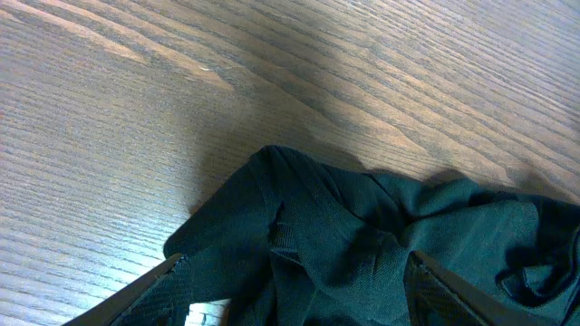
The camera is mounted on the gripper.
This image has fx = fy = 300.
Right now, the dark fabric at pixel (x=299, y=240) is 98 mm from the gripper tips.
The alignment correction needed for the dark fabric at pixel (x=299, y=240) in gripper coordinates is 5 mm to the right and 57 mm down.
